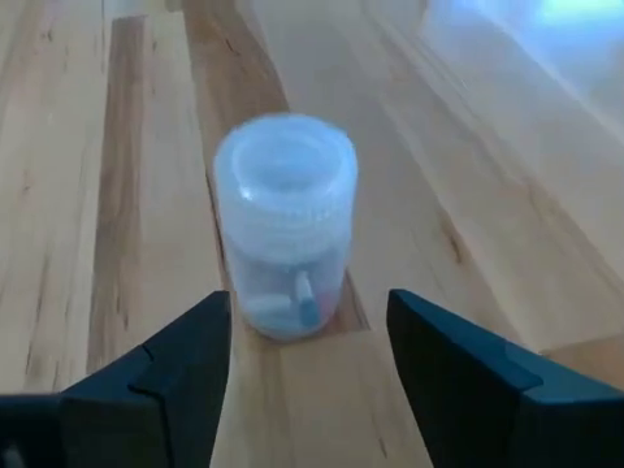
From the fingertips, the distance to the white cap comes to 4 cm.
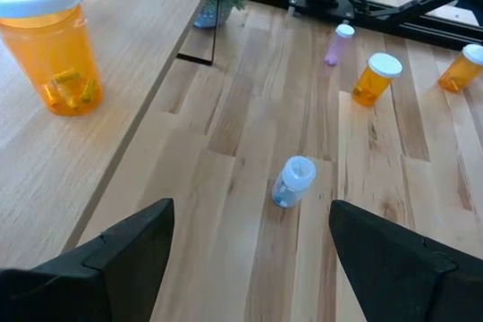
From the fingertips, the distance to the pink bottle at (343, 30) comes to 44 cm.
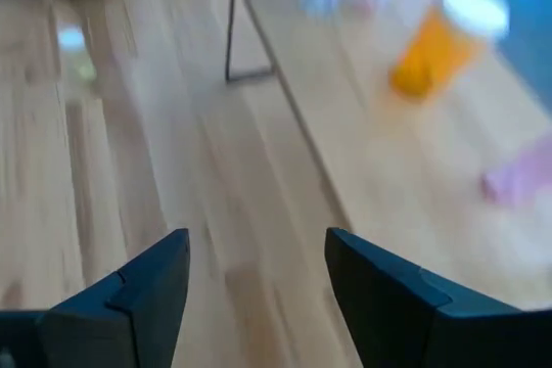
From the fingertips, the distance to the white cap at (475, 25) comes to 19 cm.
